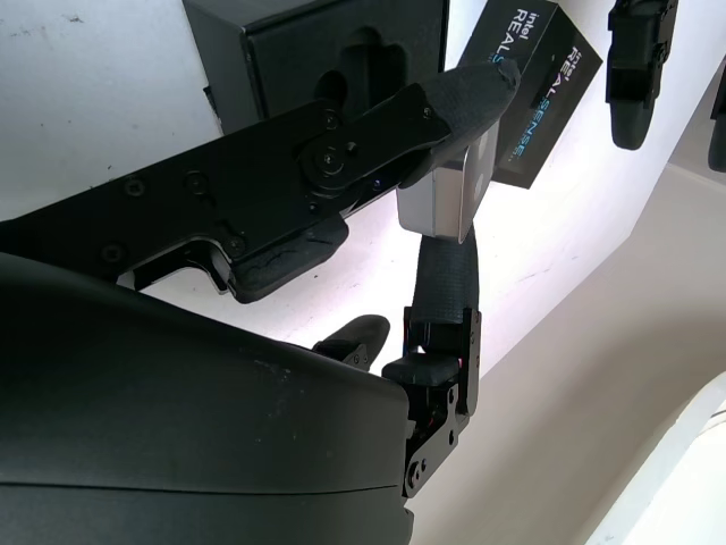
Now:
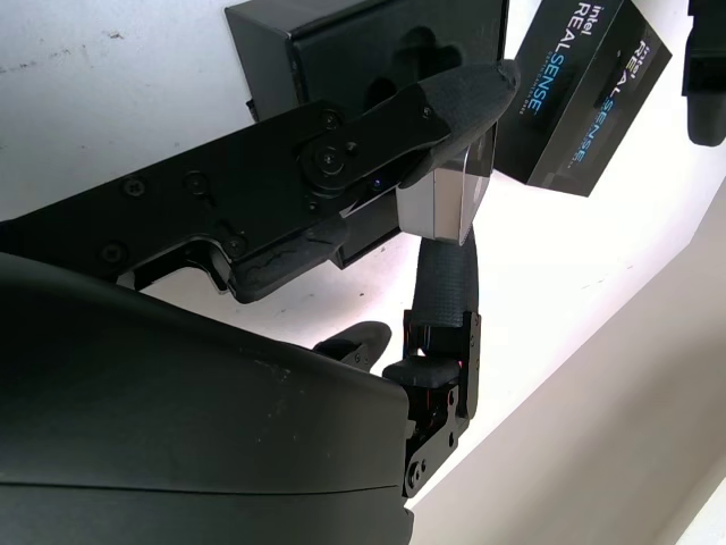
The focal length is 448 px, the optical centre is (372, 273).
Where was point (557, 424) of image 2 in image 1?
[505, 406]
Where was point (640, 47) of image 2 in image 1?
[572, 52]
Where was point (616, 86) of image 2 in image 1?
[552, 88]
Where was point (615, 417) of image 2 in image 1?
[558, 398]
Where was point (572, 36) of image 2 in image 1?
[511, 40]
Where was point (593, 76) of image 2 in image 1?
[530, 77]
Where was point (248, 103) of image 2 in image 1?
[205, 90]
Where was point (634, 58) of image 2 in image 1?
[568, 62]
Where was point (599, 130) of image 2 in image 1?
[537, 127]
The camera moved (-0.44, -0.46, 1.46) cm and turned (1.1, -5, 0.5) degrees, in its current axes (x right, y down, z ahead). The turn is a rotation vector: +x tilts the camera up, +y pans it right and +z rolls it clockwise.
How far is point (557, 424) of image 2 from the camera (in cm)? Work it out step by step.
Same point in image 1: (505, 406)
Lens distortion: small
With the camera's turn undone = (505, 406) rotated by (-1.1, 5, -0.5) degrees = (551, 418)
Shift in x = 551 − 557 = -6 px, too small to triangulate
Estimated depth ≈ 69.4 cm
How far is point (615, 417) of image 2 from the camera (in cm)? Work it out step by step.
Same point in image 1: (558, 398)
Lens distortion: small
With the camera's turn undone = (558, 398) rotated by (-1.1, 5, -0.5) degrees = (608, 411)
Shift in x = 608 − 615 = -7 px, too small to triangulate
Estimated depth ≈ 70.3 cm
